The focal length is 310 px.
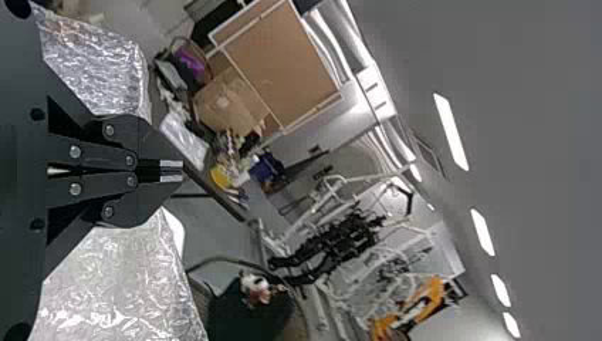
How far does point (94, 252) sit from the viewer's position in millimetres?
592

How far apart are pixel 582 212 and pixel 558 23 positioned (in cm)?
166.9

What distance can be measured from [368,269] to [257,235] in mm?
2232

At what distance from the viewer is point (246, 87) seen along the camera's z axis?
1.821 metres

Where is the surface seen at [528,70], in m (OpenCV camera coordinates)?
(1.585, -0.703, 2.171)

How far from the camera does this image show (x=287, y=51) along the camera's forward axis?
337.2 cm

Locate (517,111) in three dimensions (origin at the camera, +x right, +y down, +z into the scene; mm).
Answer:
(1770, -482, 2557)

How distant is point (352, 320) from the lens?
5012 mm

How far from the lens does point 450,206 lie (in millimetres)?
6309

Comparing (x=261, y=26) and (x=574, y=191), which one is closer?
(x=574, y=191)

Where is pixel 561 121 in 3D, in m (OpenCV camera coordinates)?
(1.816, -0.339, 2.171)

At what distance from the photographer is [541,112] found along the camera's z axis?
2.301 m

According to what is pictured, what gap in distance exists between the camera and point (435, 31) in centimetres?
302.5

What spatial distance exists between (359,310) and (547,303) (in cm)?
273.1

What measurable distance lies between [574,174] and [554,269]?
6.454 feet

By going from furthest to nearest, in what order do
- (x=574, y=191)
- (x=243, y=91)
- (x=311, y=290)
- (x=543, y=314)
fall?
(x=543, y=314), (x=311, y=290), (x=574, y=191), (x=243, y=91)

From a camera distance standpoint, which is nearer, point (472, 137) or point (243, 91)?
point (243, 91)

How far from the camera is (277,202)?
206.48 inches

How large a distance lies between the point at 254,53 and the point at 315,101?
93.7 centimetres

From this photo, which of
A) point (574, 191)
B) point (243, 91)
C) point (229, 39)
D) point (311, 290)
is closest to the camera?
point (243, 91)

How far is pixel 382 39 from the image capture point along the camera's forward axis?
14.400 feet

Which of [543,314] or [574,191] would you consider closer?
[574,191]

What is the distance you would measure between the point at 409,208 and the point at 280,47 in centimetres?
219.7
